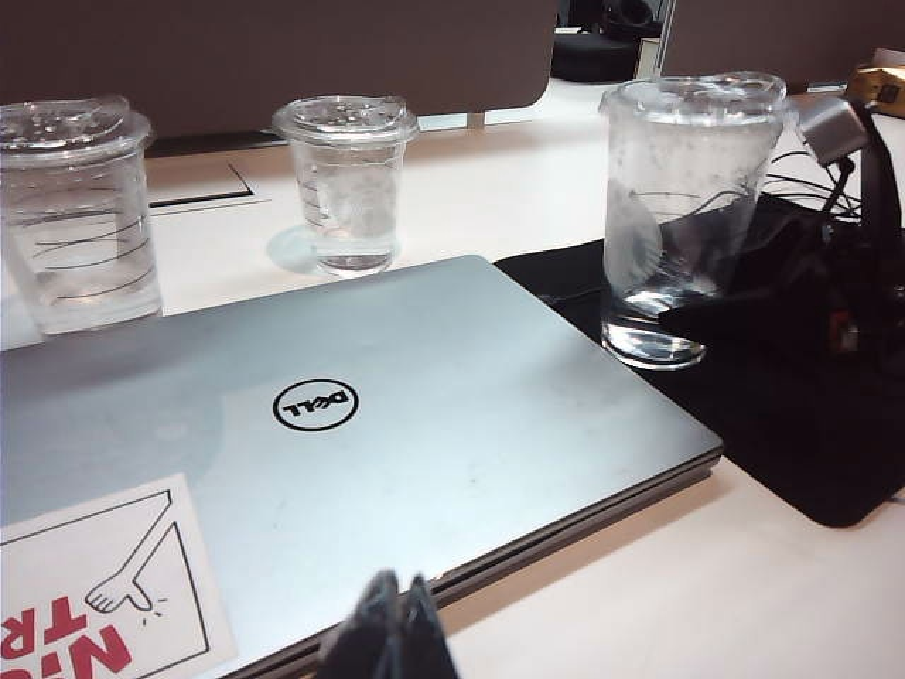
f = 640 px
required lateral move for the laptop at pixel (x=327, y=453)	Left.
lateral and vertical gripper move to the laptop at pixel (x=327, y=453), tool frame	5.4 centimeters left / 10.6 centimeters down.
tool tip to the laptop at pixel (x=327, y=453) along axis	16.4 centimeters.
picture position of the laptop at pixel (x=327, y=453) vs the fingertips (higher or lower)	Higher.
